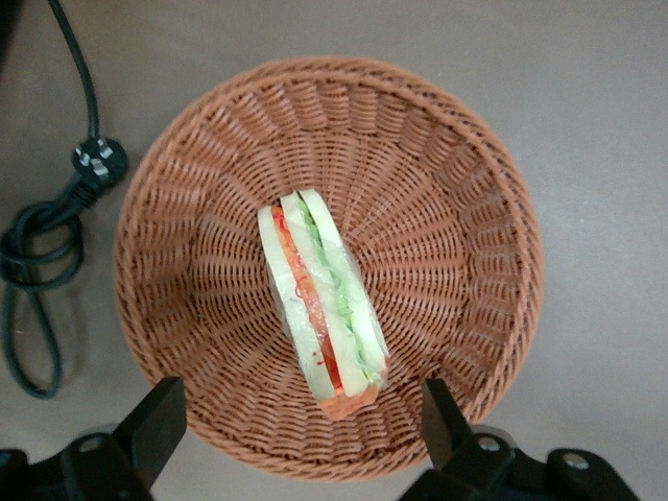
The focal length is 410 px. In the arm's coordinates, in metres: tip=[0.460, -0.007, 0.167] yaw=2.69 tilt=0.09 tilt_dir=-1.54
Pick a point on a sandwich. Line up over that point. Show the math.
Sandwich: pixel (321, 303)
Where the gripper would land: (318, 344)
Error right in the picture ≈ 0.002 m
Error up in the picture ≈ 0.020 m
Picture right, in the arm's axes = (cos(yaw), sin(yaw)) = (cos(2.69), sin(2.69)) = (-0.900, 0.436)
Picture up, in the arm's axes = (-sin(yaw), cos(yaw)) = (-0.436, -0.900)
Move = error right × picture right + error up × picture up = 0.002 × (-0.900, 0.436) + 0.020 × (-0.436, -0.900) = (-0.011, -0.017) m
Target = tip + move = (0.460, -0.007) + (-0.011, -0.017) = (0.449, -0.024) m
Distance to move = √((-0.011)² + (-0.017)²) = 0.02025 m
Lined up before the move (within 0.02 m)? 0.02025 ≥ 0.02, so no
